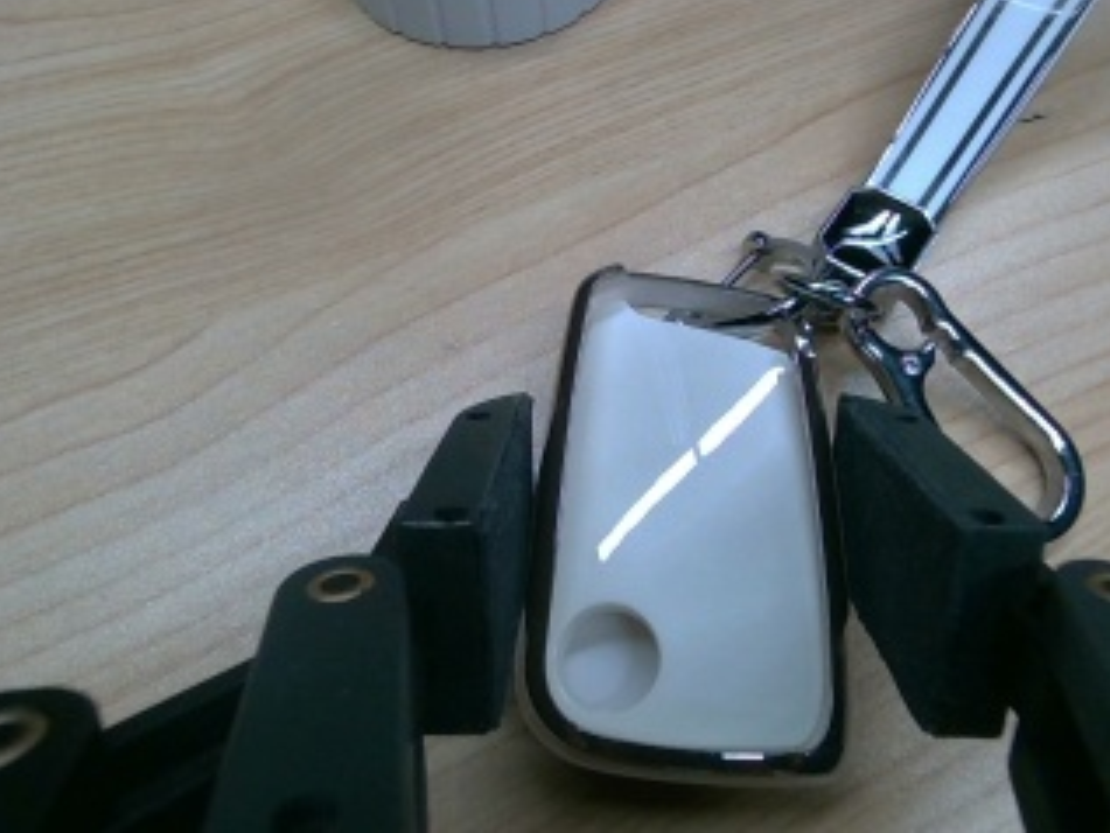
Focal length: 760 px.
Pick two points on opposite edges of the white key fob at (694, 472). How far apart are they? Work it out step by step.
True size ≈ 5.9 cm
Edges: (678, 778), (704, 285)
Apparent size = √((704 − 678)² + (778 − 285)²) = 494 px
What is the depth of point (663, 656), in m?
0.079
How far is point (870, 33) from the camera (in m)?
0.154
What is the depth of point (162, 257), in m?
0.130
